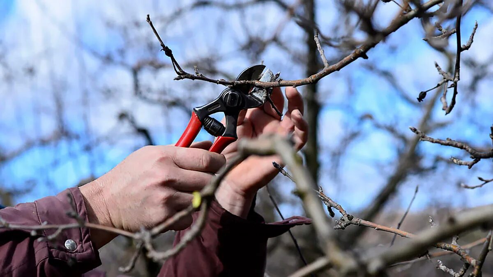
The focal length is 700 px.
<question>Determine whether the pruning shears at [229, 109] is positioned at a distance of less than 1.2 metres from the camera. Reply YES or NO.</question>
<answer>YES</answer>
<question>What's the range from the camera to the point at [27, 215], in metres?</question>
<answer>0.61 metres</answer>
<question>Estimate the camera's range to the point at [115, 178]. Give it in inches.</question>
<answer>25 inches</answer>
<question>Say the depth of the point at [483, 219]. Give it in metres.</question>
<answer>0.37 metres</answer>
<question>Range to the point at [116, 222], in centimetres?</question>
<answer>64 centimetres</answer>
